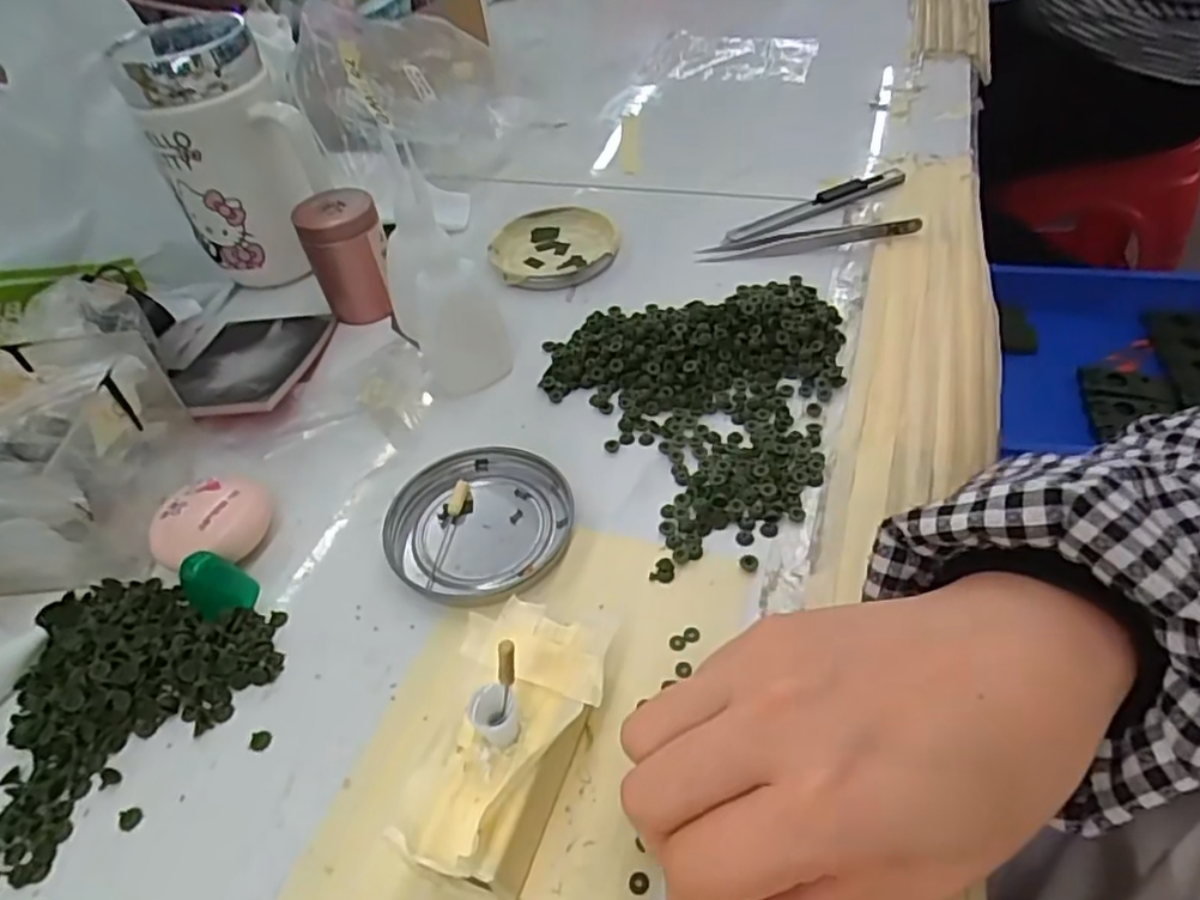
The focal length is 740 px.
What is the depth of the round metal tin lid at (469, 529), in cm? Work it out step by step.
Opposite edges: (382, 526), (574, 526)
Actual size parallel to the image plane ≈ 8.2 cm
Apparent size = 574 - 382 = 192 px
Distance = focal length * actual size / apparent size = 740 * 8.2 / 192 = 31.6 cm
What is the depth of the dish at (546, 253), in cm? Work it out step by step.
Opposite edges: (488, 258), (619, 236)
Actual size parallel to the image plane ≈ 8.4 cm
Apparent size = sqrt((619 - 488)^2 + (258 - 236)^2) = 133 px
Distance = focal length * actual size / apparent size = 740 * 8.4 / 133 = 46.7 cm
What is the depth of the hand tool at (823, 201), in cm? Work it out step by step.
Opposite edges: (720, 243), (903, 172)
Actual size parallel to the image plane ≈ 12.4 cm
Apparent size = sqrt((903 - 720)^2 + (243 - 172)^2) = 196 px
Distance = focal length * actual size / apparent size = 740 * 12.4 / 196 = 46.8 cm
